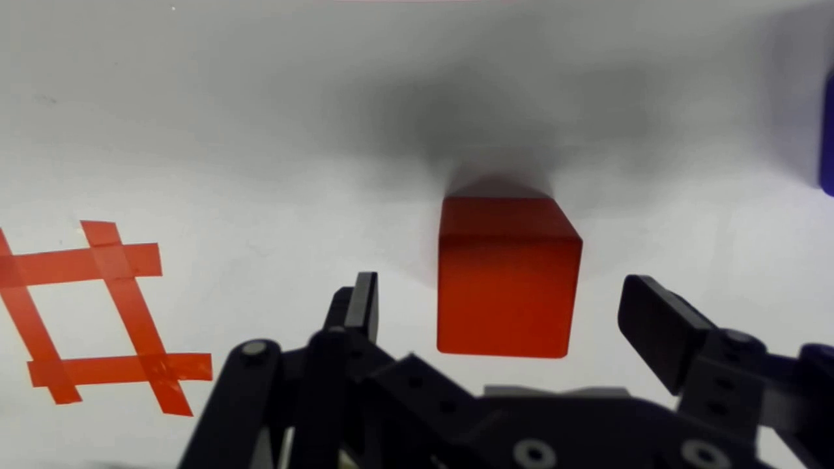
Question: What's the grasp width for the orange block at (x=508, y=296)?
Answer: ~49 millimeters

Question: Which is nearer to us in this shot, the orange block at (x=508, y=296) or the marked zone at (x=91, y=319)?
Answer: the orange block

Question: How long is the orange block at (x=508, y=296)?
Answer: ~76 millimeters

